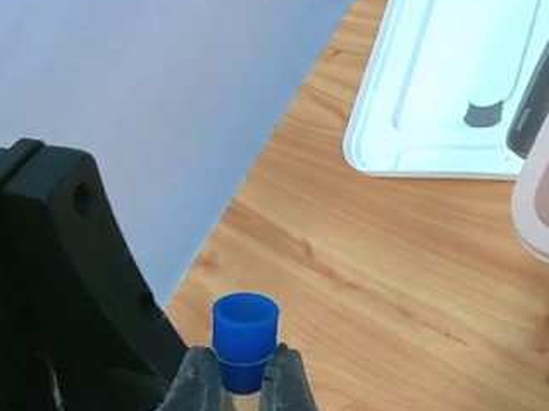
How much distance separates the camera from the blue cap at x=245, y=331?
134 mm.
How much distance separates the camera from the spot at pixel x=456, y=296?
512 mm.
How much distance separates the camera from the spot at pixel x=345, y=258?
583 mm.
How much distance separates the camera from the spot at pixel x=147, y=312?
179 mm.
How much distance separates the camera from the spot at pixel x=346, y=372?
536 mm.
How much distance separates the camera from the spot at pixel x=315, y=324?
571 mm.
